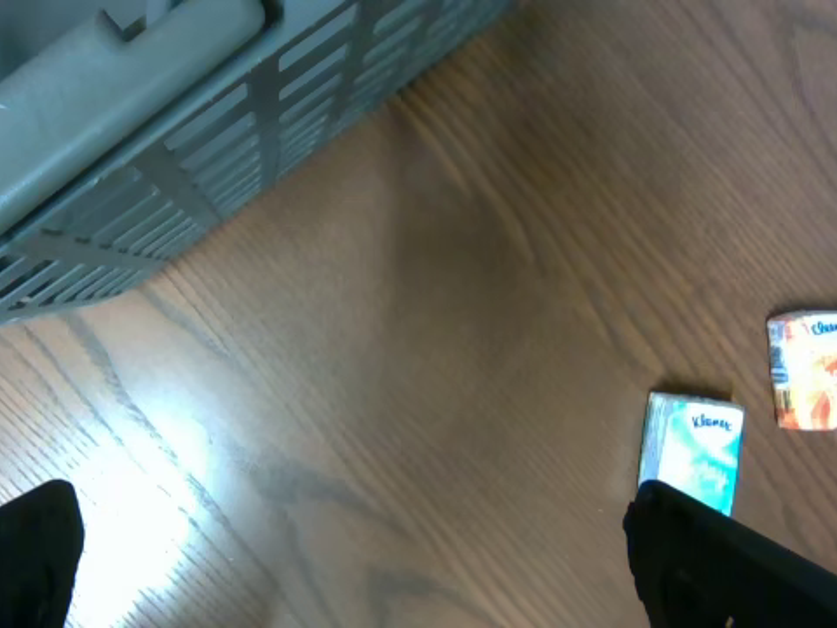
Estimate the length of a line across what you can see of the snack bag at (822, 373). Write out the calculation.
Real size ≈ 7.4 cm
Endpoints: (817, 312), (828, 428)
Size in the image = sqrt((828 - 817)^2 + (428 - 312)^2) = 117 px
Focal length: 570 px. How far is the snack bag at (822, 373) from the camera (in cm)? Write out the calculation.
Distance = focal length * real size / size in the image = 570 * 7.4 / 117 = 36.1 cm
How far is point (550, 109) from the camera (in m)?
0.37
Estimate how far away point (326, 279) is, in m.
0.35
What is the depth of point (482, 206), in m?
0.36
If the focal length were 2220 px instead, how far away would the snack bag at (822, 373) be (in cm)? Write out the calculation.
Distance = focal length * real size / size in the image = 2220 * 7.4 / 117 = 140.4 cm
